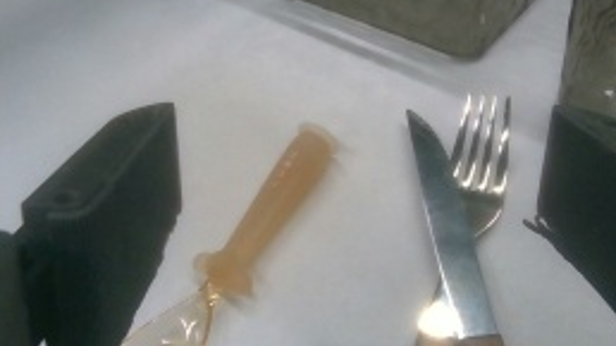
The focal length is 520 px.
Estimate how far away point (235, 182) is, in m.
0.244
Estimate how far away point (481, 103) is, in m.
0.228
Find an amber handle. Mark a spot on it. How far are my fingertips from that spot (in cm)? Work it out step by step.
Where the fingertips would meet: at (353, 128), depth ~ 11.2 cm
Amber handle: at (225, 266), depth ~ 20.3 cm
Forward = object depth - fingertip depth = 20.3 - 11.2 = 9.1 cm
Right of the fingertips ~ -4.3 cm
Down from the fingertips ~ 5.9 cm
Distance = sqrt(forward**2 + right**2 + down**2) = sqrt(9.1**2 + (-4.3)**2 + 5.9**2) = 11.7 cm
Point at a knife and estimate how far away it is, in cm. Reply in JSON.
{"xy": [459, 342], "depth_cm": 16.5}
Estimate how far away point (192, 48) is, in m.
0.332
